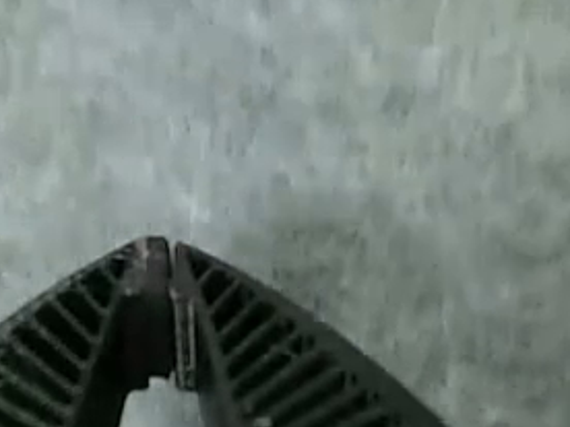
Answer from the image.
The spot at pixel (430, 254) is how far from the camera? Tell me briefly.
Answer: It's 0.146 metres away.
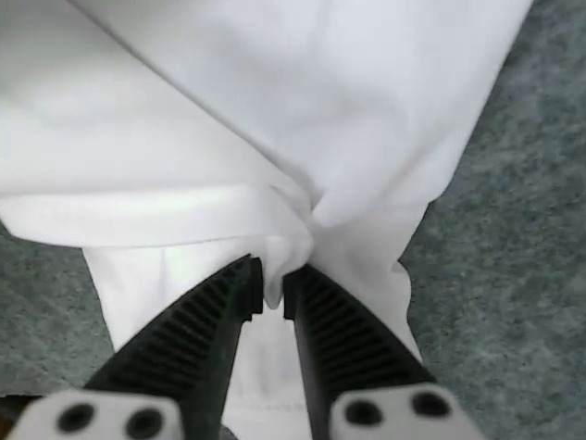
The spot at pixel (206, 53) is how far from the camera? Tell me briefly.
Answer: It's 0.102 metres away.
